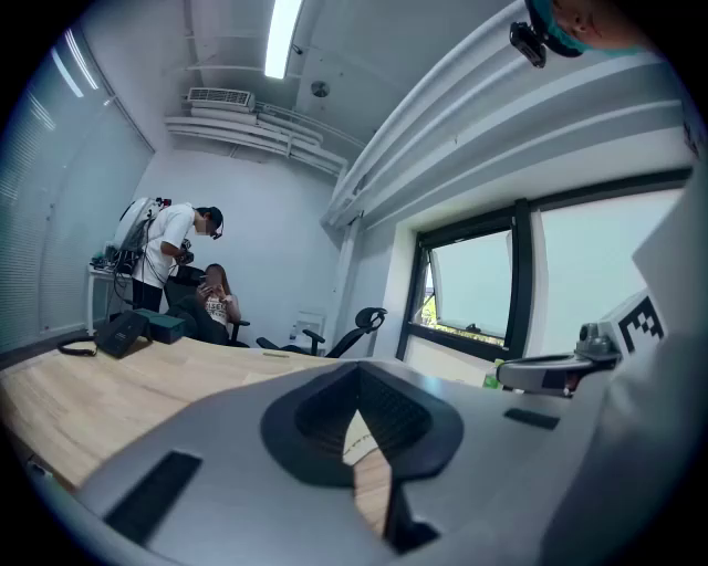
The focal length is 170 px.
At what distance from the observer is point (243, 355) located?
0.568 m

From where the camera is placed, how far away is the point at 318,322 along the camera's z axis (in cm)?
210.0

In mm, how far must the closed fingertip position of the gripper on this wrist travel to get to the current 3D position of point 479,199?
1186

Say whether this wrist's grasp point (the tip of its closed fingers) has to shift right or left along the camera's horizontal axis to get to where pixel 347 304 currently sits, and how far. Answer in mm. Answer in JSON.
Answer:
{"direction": "left", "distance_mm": 85}

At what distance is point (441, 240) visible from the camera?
4.116 ft

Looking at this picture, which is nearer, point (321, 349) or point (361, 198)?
point (361, 198)

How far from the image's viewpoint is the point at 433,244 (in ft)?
4.422

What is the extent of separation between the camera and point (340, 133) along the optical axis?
5.797ft

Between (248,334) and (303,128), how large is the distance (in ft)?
8.680

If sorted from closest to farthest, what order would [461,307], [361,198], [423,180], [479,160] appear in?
[479,160] < [423,180] < [461,307] < [361,198]

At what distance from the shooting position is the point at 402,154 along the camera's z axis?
891 mm

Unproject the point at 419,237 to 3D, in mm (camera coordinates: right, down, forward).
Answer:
(607, -409, 1468)

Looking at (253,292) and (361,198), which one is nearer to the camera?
(361,198)

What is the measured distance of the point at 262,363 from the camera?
1.831 feet

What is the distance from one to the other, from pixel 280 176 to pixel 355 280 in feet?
5.903

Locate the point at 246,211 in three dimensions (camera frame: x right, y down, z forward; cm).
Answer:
(-137.6, -88.4, 182.2)

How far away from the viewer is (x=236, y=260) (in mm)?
1762

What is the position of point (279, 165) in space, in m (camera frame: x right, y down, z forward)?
(-1.077, -1.667, 2.001)

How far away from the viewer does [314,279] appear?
2155 mm

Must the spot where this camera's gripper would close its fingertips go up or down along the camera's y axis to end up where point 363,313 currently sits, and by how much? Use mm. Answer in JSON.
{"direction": "down", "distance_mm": 135}

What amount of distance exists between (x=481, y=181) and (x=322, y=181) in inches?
84.40

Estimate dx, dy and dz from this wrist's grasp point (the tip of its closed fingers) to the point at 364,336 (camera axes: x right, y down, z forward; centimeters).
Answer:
(8.3, 45.3, 136.1)

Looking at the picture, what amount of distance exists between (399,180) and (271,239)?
1626mm

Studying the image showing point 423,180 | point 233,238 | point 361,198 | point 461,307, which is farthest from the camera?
point 233,238

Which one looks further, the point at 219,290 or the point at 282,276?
the point at 282,276

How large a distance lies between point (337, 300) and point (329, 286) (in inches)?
17.41

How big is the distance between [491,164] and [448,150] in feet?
0.876
